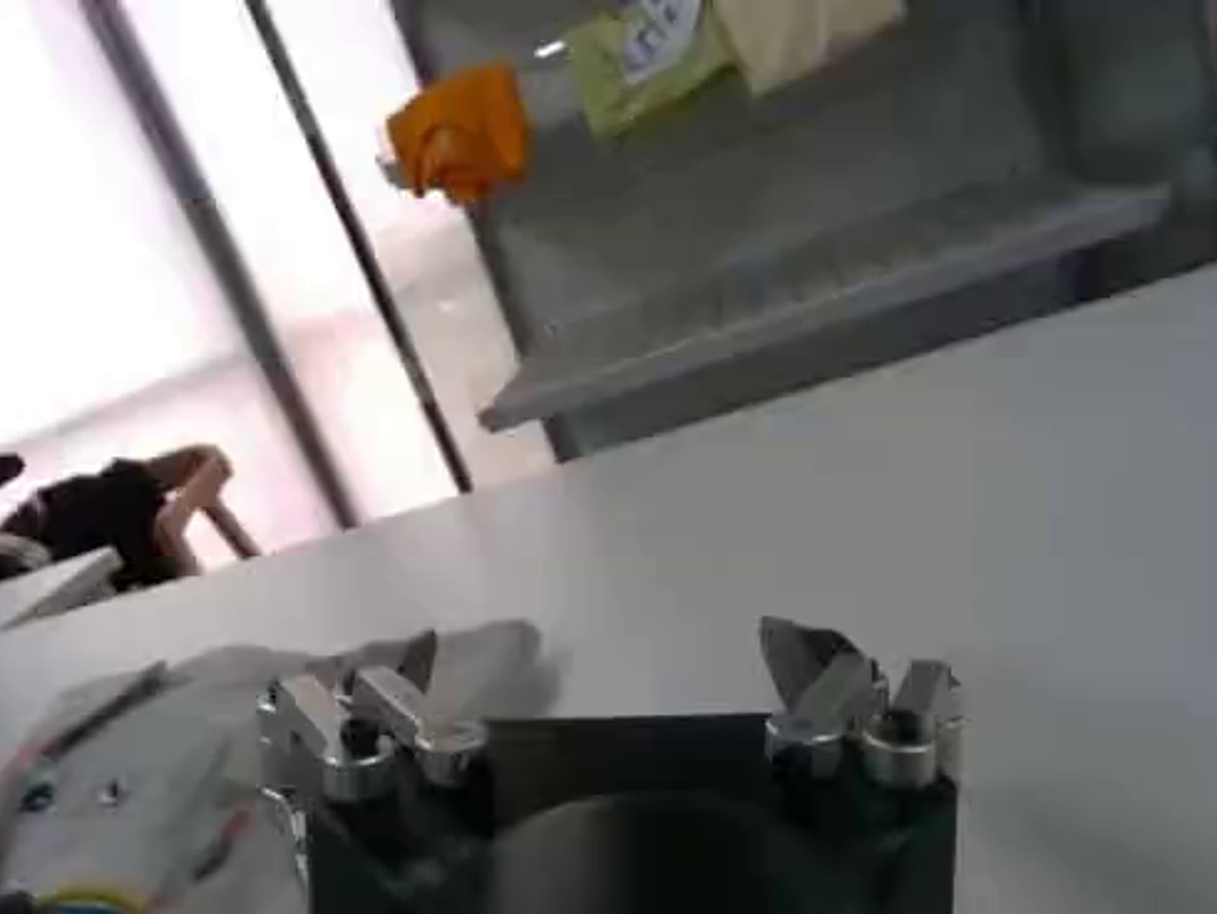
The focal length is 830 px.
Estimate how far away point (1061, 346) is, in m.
0.485
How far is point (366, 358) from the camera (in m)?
1.893
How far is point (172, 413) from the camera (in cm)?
209.9
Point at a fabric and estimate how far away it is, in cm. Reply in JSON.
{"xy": [460, 132], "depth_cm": 105.7}
